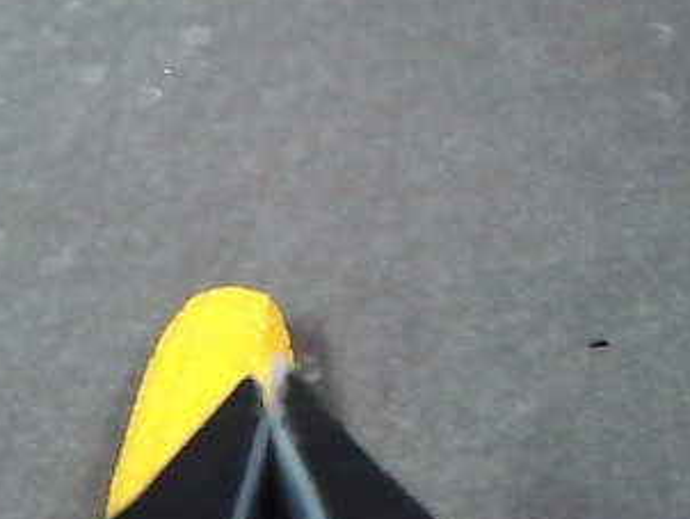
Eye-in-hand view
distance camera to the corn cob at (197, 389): 237 millimeters
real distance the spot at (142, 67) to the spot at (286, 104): 81 millimeters
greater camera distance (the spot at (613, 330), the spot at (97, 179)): The spot at (97, 179)
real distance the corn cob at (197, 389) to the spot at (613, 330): 123 millimeters
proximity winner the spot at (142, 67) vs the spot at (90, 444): The spot at (90, 444)
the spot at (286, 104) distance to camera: 412 millimeters
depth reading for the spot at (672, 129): 363 millimeters
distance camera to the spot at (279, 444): 110 millimeters
